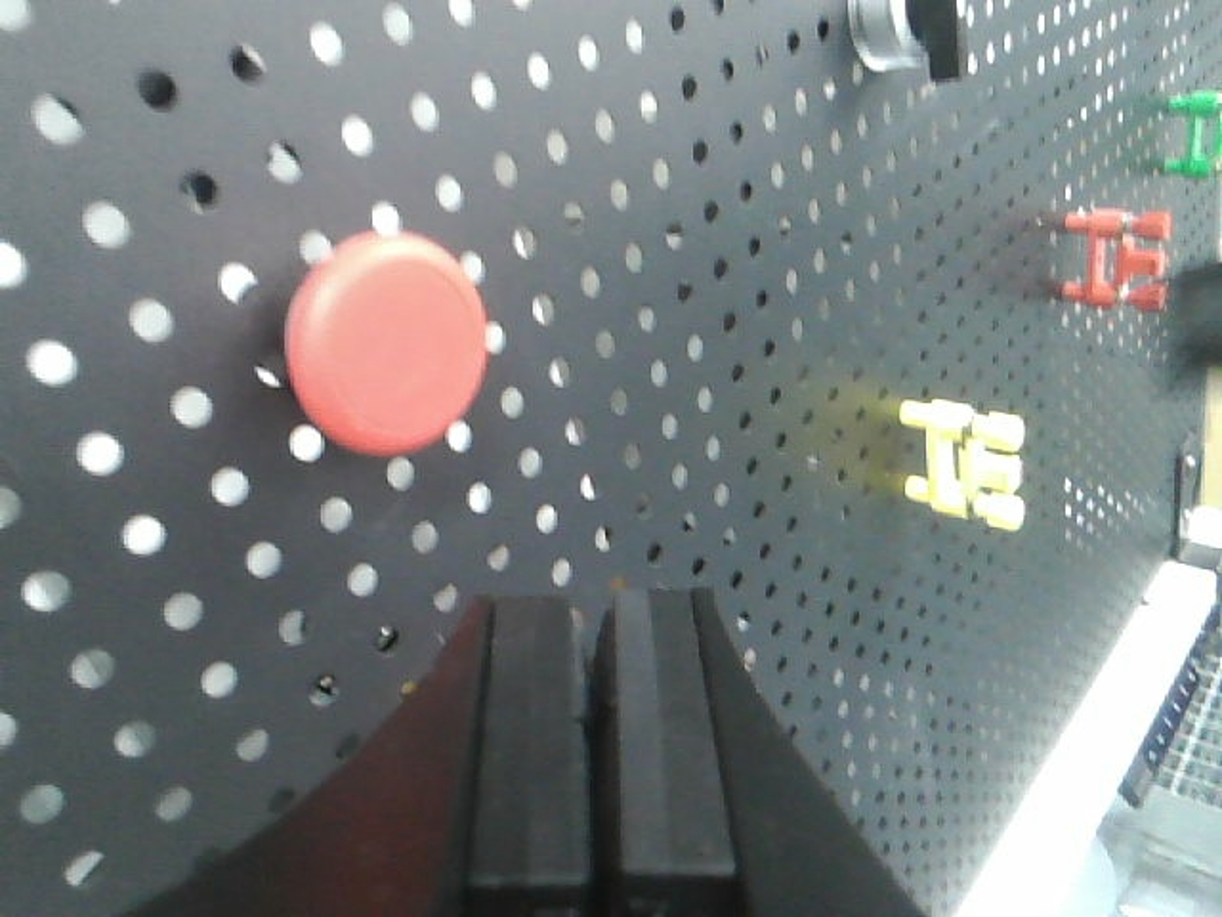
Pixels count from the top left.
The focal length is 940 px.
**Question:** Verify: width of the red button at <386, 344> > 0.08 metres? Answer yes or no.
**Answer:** No

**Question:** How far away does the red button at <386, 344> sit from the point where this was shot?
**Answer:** 0.170 metres

